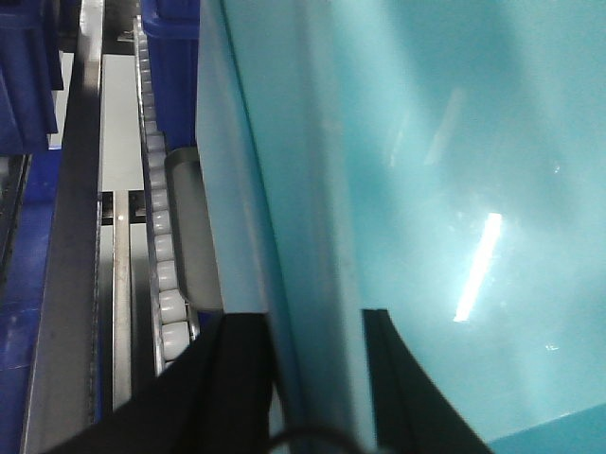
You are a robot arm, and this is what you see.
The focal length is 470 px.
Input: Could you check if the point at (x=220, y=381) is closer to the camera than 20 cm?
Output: Yes
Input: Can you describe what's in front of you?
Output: A smooth teal plastic container fills the right side of my view, and its upright wall runs down the middle towards my black gripper. On the left there are dark rails, a strip of small white rollers and some dark blue parts.
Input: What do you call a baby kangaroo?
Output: A joey.
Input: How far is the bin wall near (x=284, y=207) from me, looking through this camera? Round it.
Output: ~10 cm
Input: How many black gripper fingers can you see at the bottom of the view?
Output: I can see two black gripper fingers.
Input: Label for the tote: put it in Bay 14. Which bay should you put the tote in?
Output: Bay 14.
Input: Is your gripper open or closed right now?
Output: It looks closed around something, with its fingers on either side of a teal wall.
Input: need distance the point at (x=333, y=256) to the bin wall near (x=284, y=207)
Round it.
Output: ~2 cm
